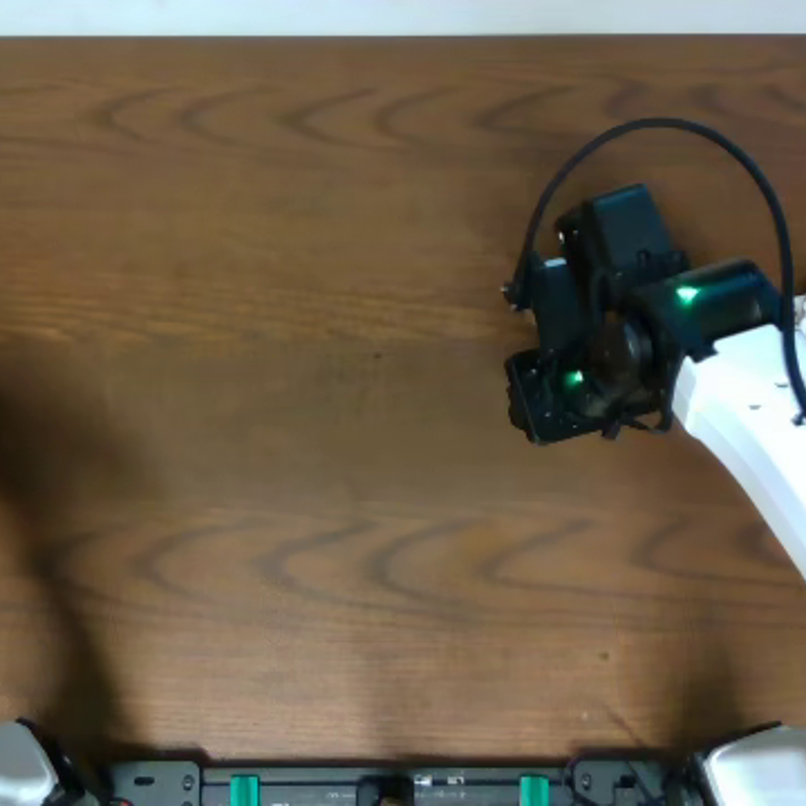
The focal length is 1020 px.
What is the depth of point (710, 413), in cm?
52.7
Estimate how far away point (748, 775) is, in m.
0.629
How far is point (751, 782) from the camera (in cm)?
62.8
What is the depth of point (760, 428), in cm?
49.8
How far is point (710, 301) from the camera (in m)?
0.547
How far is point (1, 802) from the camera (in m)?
0.622
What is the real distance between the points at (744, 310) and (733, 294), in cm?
1.2
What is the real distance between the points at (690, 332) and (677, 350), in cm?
1.5
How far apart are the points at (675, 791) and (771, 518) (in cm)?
29.4
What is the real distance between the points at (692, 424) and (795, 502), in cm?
8.0
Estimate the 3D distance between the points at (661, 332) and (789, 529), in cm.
11.9
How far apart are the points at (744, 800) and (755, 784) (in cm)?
2.5
